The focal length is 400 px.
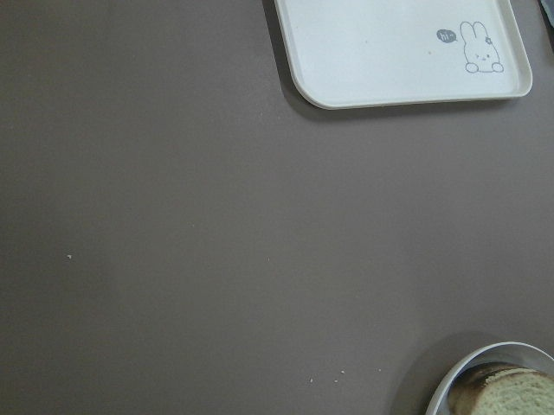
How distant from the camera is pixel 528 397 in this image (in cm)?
32.0

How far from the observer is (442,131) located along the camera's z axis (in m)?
0.407

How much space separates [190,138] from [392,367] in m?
0.250

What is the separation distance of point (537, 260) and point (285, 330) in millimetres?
291

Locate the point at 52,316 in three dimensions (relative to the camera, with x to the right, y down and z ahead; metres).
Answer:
(-0.144, 0.069, 0.258)

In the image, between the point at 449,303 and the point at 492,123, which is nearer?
the point at 449,303

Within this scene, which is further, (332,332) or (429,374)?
(429,374)

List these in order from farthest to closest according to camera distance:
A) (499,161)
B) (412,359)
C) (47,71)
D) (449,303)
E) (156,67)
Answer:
1. (499,161)
2. (449,303)
3. (412,359)
4. (156,67)
5. (47,71)

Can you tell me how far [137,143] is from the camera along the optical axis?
0.298 metres

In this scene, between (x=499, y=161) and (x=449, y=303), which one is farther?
(x=499, y=161)

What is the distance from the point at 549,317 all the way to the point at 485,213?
12.8 centimetres

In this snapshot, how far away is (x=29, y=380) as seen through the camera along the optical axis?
0.247m

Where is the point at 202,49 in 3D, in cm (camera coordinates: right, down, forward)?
(-6.2, -13.2, 33.1)

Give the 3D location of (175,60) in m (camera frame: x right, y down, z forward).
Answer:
(-0.081, -0.119, 0.321)

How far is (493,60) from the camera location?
45.2cm

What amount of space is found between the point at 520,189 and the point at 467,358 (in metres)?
0.202

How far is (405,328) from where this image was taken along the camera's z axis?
34.8 centimetres

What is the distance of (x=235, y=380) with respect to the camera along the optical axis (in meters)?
0.290

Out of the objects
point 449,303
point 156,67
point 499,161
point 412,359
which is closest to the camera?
point 156,67

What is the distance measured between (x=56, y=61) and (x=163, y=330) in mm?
207

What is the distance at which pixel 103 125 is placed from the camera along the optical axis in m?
0.292

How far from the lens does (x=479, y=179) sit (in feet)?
1.355

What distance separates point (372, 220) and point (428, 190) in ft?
0.240
